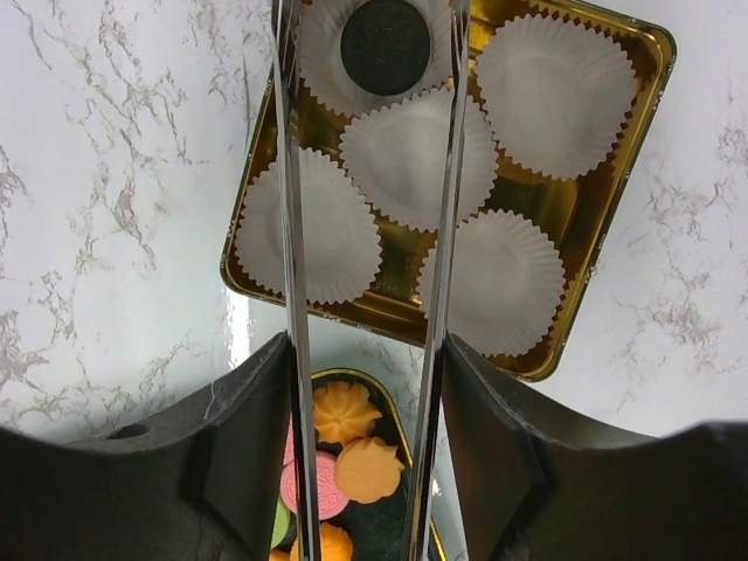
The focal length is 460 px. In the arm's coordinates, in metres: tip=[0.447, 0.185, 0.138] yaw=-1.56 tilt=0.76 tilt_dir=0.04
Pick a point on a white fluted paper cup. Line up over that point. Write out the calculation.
White fluted paper cup: at (549, 94)
Going straight down, the gripper lands at: (372, 299)
Offset right in the picture ≈ 0.089 m
Offset up in the picture ≈ 0.104 m
Picture right, in the arm's axes = (cos(yaw), sin(yaw)) = (cos(-1.56), sin(-1.56)) = (0.011, -1.000)
Picture up, in the arm's axes = (-sin(yaw), cos(yaw)) = (1.000, 0.011)
Move = offset right * picture right + offset up * picture up = 0.089 * (0.011, -1.000) + 0.104 * (1.000, 0.011) = (0.105, -0.088) m
Target = tip + move = (0.447, 0.185) + (0.105, -0.088) = (0.552, 0.097) m
Distance to move = sqrt(0.105^2 + (-0.088)^2) = 0.137 m
Lined up already (within 0.02 m)? 0.137 >= 0.02, so no
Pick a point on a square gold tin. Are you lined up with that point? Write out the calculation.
Square gold tin: at (590, 222)
Going straight down, the gripper lands at: (372, 299)
Offset right in the picture ≈ 0.107 m
Offset up in the picture ≈ 0.041 m
Picture right, in the arm's axes = (cos(yaw), sin(yaw)) = (cos(-1.56), sin(-1.56)) = (0.011, -1.000)
Picture up, in the arm's axes = (-sin(yaw), cos(yaw)) = (1.000, 0.011)
Move = offset right * picture right + offset up * picture up = 0.107 * (0.011, -1.000) + 0.041 * (1.000, 0.011) = (0.042, -0.107) m
Target = tip + move = (0.447, 0.185) + (0.042, -0.107) = (0.489, 0.078) m
Distance to move = sqrt(0.042^2 + (-0.107)^2) = 0.115 m
Lined up (within 0.02 m)? 0.115 >= 0.02, so no
